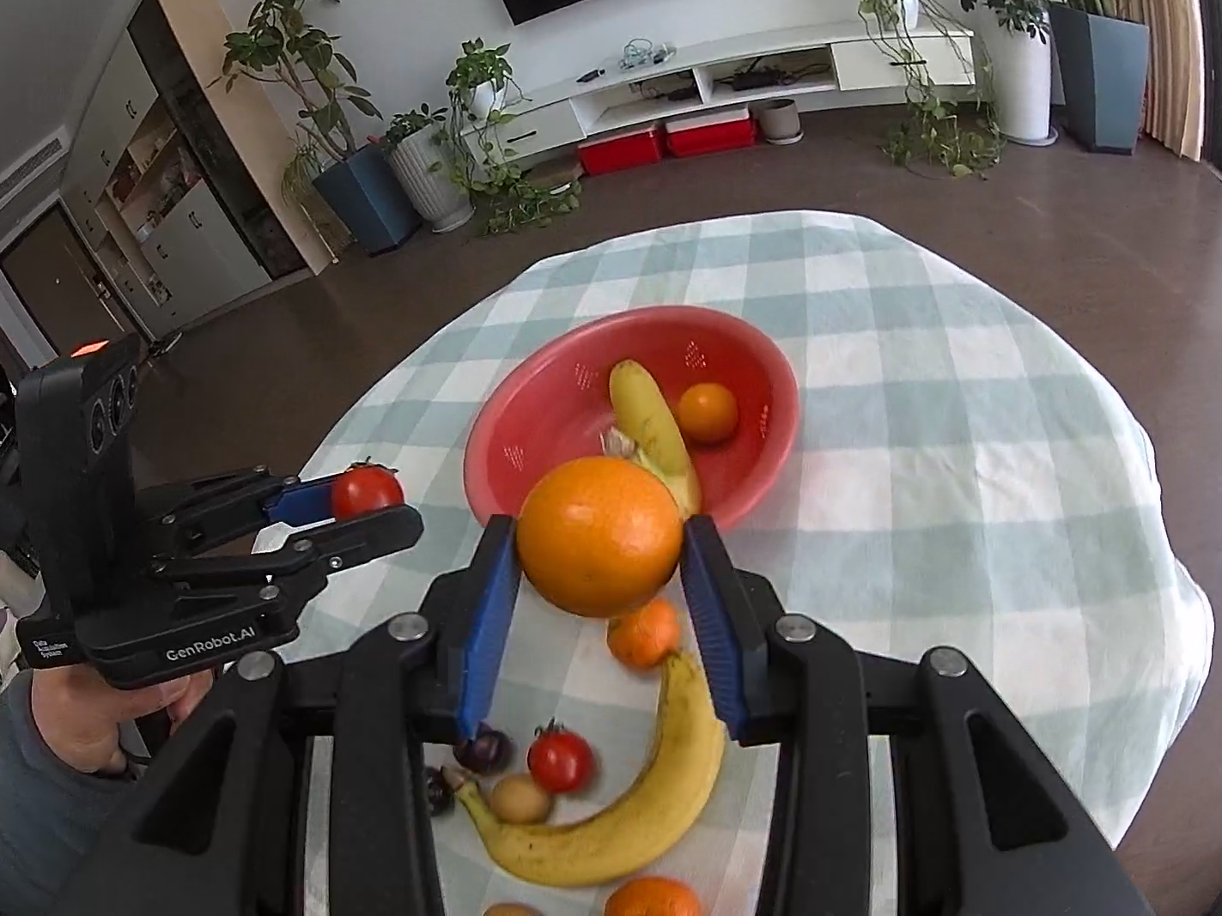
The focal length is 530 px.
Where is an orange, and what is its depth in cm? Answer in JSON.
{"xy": [598, 526], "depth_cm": 10.3}
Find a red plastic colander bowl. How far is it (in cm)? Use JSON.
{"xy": [546, 417], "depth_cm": 35.8}
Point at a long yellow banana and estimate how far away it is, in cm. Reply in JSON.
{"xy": [613, 844], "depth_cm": 15.6}
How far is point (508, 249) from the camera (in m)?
1.918
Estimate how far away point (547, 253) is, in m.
1.761
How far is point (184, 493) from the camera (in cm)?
18.3
